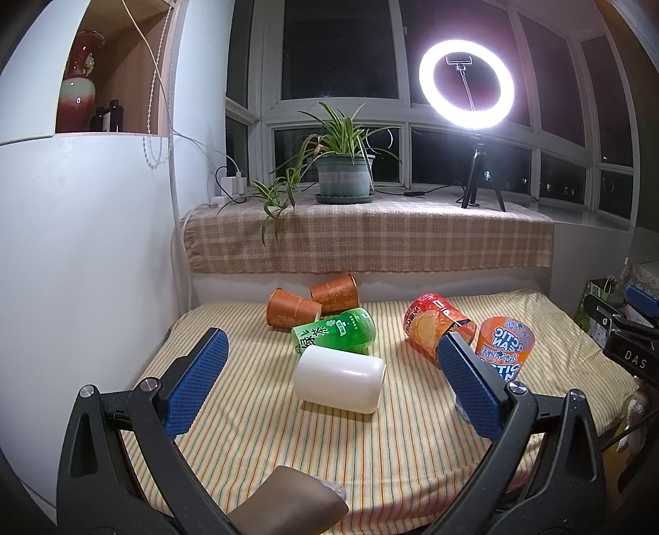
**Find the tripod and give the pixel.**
<467, 86>

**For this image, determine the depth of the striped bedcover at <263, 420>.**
256 millimeters

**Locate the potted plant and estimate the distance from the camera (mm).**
<341, 173>, 560 millimeters

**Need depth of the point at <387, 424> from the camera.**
250 millimeters

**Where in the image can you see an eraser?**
I'd need a view that shows the eraser, and this one doesn't.

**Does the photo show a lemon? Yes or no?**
No

